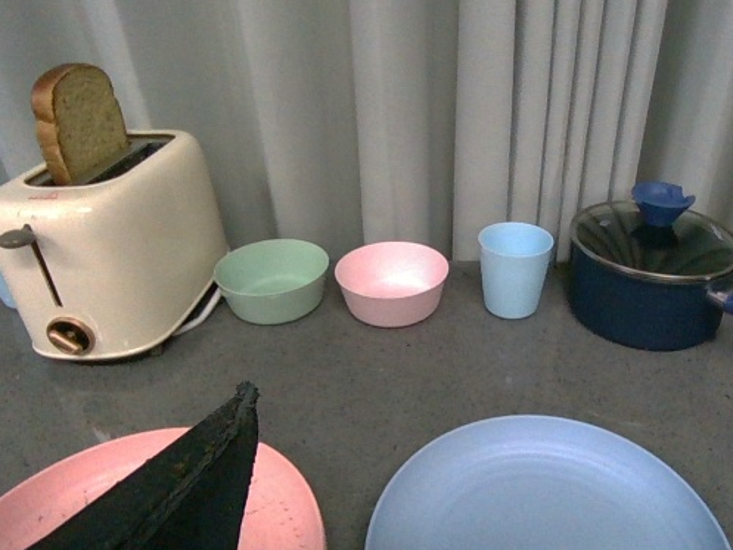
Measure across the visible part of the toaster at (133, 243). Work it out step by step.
Physical size ≈ 21.2 cm
Opposite edges: (9, 288), (219, 213)
Size in pixels = sqrt((219 - 9)^2 + (288 - 213)^2) = 223 px
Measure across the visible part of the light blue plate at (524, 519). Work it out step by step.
Physical size ≈ 22.1 cm
Opposite edges: (372, 521), (716, 521)
Size in pixels = 716 - 372 = 344 px
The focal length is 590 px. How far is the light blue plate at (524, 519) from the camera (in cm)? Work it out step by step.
Distance = focal length * physical size / size in pixels = 590 * 22.1 / 344 = 37.9 cm
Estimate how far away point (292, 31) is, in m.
0.586
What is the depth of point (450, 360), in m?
0.553
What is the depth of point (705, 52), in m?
0.602
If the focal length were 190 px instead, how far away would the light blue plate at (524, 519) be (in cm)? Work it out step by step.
Distance = focal length * physical size / size in pixels = 190 * 22.1 / 344 = 12.2 cm
